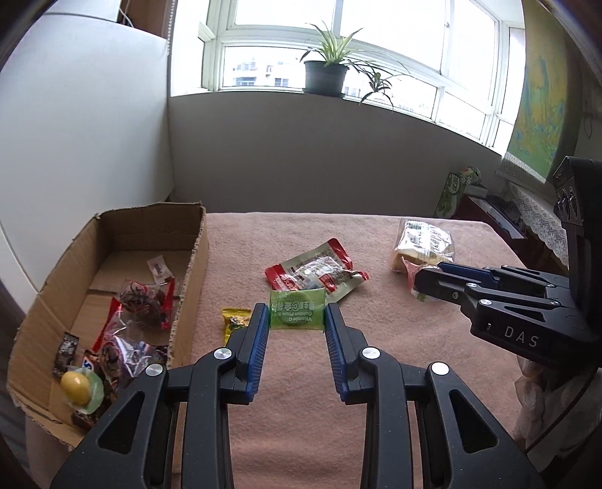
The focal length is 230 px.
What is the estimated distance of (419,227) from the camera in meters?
0.312

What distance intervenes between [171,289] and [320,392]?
0.162 meters

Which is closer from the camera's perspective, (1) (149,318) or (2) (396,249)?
(1) (149,318)

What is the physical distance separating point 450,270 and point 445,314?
0.409 ft

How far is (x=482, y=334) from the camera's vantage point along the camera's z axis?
2.87 inches

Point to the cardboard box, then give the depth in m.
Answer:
[188, 271], 0.163 m

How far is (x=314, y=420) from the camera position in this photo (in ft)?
0.455

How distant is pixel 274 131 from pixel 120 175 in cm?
46.9

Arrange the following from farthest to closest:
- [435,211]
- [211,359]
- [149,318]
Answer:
[435,211] > [149,318] > [211,359]

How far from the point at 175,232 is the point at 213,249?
5.5cm

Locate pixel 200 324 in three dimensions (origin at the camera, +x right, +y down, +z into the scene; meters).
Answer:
(-0.090, 0.070, 0.196)

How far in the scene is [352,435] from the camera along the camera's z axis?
0.422 feet

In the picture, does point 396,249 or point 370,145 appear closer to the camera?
point 396,249

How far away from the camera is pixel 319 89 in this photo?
0.602 metres

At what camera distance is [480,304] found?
79mm

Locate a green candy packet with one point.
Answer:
(297, 310)

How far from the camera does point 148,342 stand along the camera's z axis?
6.56 inches

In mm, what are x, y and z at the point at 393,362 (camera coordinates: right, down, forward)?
(34, 40, 70)

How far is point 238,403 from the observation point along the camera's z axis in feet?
0.213

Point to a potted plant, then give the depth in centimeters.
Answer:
(326,73), 56.0 centimeters
